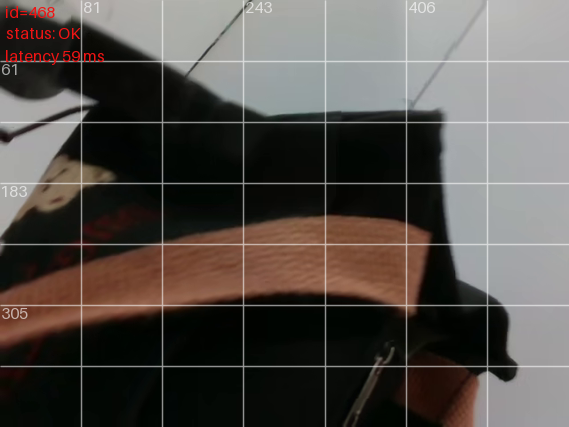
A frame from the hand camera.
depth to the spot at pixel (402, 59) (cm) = 71.1
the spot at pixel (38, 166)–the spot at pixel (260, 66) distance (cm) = 36.1
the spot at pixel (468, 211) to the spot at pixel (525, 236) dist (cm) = 6.2
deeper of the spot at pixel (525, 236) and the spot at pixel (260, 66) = spot at pixel (260, 66)
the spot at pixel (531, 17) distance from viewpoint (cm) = 65.4
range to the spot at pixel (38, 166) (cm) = 79.9
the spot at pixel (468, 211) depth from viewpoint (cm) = 57.5
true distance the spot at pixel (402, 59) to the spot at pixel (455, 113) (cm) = 12.0
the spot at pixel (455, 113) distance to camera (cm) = 64.1
